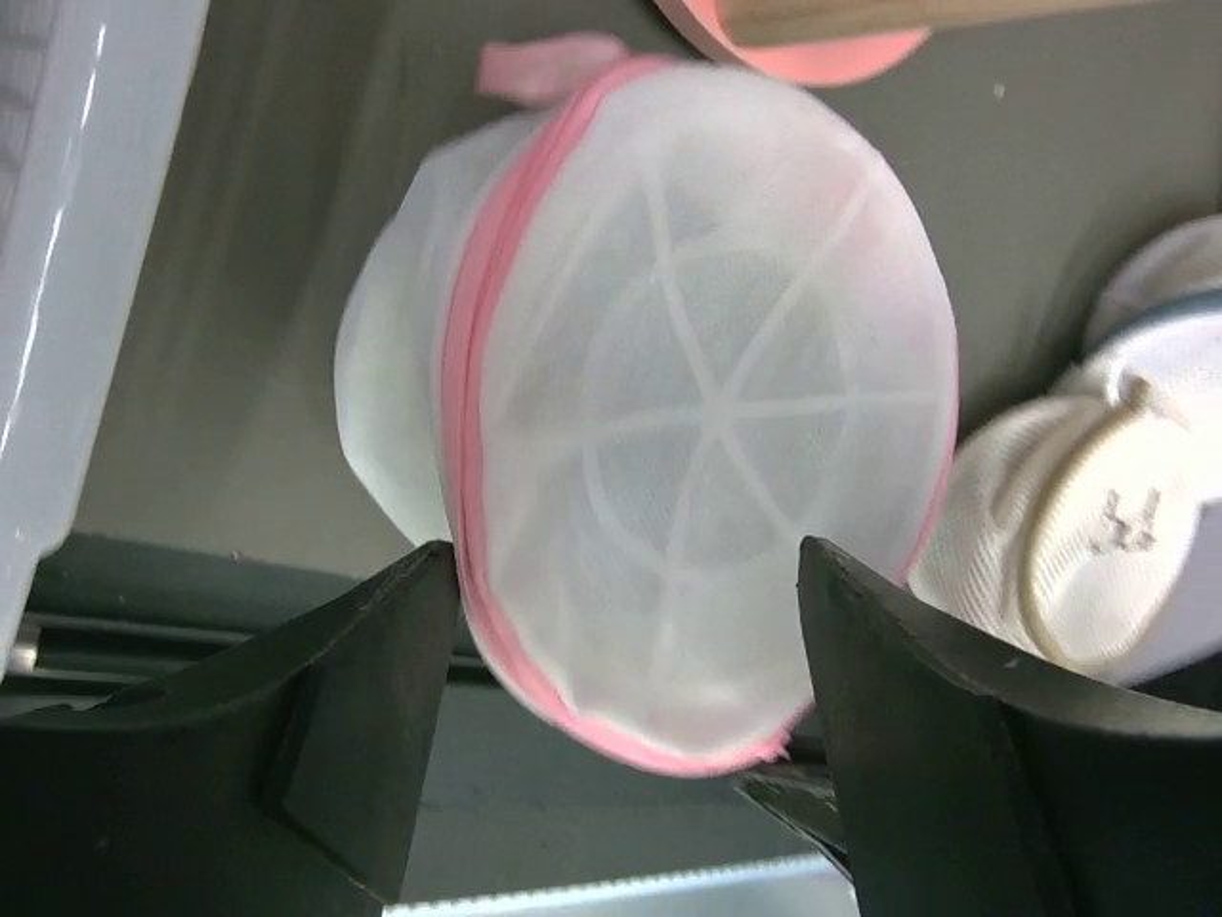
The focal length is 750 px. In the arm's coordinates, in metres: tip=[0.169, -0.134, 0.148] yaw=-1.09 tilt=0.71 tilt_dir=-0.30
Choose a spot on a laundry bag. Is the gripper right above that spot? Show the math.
Laundry bag: at (652, 310)
Going straight down, the gripper lands at: (573, 512)
Gap right in the image ≈ 0.027 m
Gap up in the image ≈ 0.041 m
Image right, in the arm's axes = (cos(yaw), sin(yaw)) = (cos(-1.09), sin(-1.09)) = (0.462, -0.887)
Image up, in the arm's axes = (-sin(yaw), cos(yaw)) = (0.887, 0.462)
Move = gap right × image right + gap up × image up = 0.027 × (0.462, -0.887) + 0.041 × (0.887, 0.462) = (0.049, -0.005) m
Target = tip + move = (0.169, -0.134) + (0.049, -0.005) = (0.218, -0.139) m
Distance to move = √(0.049² + (-0.005)²) = 0.049 m
Lined up (within 0.02 m)? 0.049 ≥ 0.02, so no
